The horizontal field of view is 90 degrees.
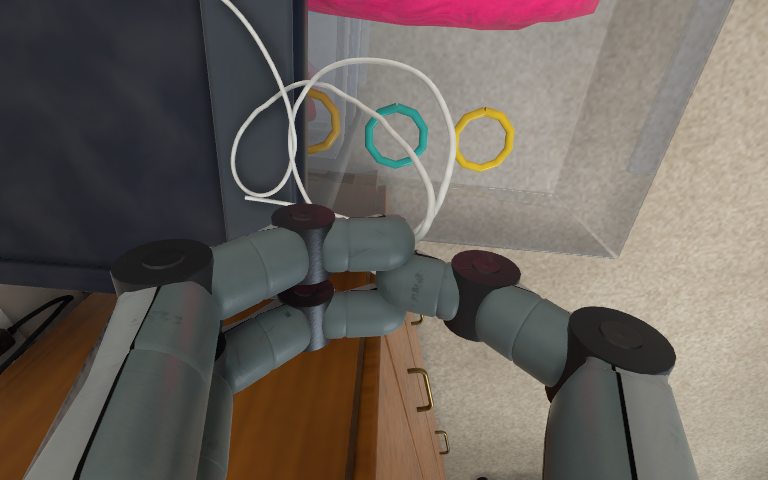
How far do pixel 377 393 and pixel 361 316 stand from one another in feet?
0.840

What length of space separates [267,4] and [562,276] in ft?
3.237

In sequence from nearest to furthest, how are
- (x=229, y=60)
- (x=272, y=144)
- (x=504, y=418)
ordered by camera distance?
(x=229, y=60) < (x=272, y=144) < (x=504, y=418)

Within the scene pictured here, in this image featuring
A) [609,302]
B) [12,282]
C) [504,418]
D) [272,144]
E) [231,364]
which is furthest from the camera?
[504,418]

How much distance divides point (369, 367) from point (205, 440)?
0.306m

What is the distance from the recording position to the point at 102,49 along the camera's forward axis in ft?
0.683

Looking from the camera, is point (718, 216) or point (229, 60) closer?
point (229, 60)

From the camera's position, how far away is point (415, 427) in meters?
0.576

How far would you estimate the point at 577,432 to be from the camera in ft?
0.202

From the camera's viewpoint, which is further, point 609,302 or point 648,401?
point 609,302

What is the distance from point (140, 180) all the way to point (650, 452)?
0.277m

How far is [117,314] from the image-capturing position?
6.4cm

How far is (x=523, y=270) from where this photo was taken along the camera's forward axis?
3.263ft

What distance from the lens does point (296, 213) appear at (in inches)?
3.85

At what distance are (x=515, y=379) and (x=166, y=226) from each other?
116.1cm

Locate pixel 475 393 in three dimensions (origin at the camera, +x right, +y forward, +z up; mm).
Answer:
(289, 1216, -484)

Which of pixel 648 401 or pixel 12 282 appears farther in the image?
pixel 12 282

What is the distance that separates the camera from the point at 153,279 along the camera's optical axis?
0.068 m

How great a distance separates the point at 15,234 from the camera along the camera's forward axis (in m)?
0.264

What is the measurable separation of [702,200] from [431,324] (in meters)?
0.716

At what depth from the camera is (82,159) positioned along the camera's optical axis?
238mm

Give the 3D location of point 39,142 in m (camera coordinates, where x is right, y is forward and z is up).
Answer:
(-0.208, 0.233, 0.059)

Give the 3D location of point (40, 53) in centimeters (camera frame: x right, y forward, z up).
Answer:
(-18.7, 21.0, 10.1)
